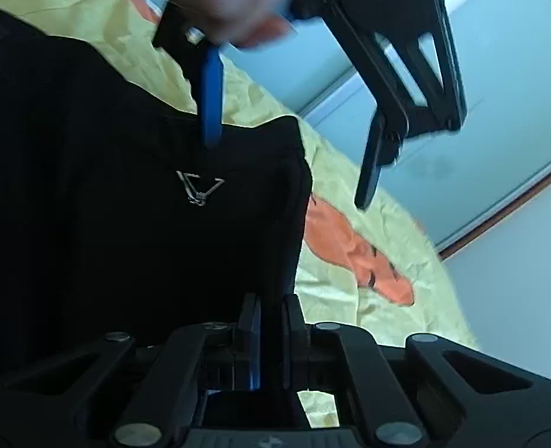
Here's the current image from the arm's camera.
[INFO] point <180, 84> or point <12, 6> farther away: point <180, 84>
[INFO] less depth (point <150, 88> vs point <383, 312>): point <150, 88>
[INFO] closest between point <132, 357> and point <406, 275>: point <132, 357>
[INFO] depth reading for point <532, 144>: 118.7 centimeters
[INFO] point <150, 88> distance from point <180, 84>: 3.7 centimeters
